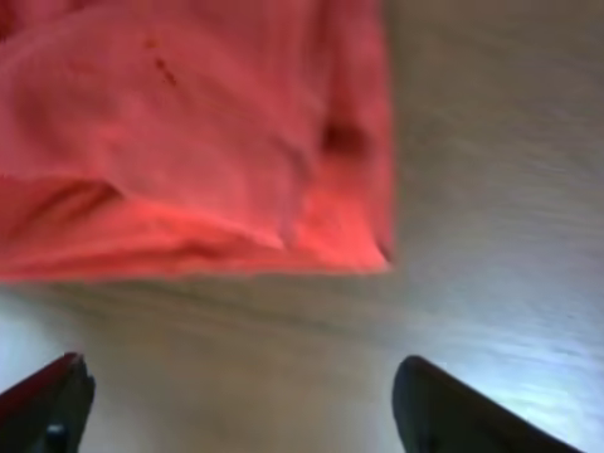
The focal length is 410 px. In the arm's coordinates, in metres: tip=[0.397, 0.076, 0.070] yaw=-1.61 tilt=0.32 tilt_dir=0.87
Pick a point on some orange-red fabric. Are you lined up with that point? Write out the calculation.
Orange-red fabric: at (92, 139)
Going straight down, the gripper lands at: (292, 265)
Error right in the picture ≈ -0.089 m
Error up in the picture ≈ 0.052 m
Picture right, in the arm's axes = (cos(yaw), sin(yaw)) = (cos(-1.61), sin(-1.61)) = (-0.039, -0.999)
Picture up, in the arm's axes = (-sin(yaw), cos(yaw)) = (0.999, -0.039)
Move = error right * picture right + error up * picture up = -0.089 * (-0.039, -0.999) + 0.052 * (0.999, -0.039) = (0.055, 0.087) m
New position = tip + move = (0.397, 0.076) + (0.055, 0.087) = (0.452, 0.163) m
Distance to move = sqrt(0.055^2 + 0.087^2) = 0.103 m
Lined up (within 0.02 m)? 0.103 >= 0.02, so no
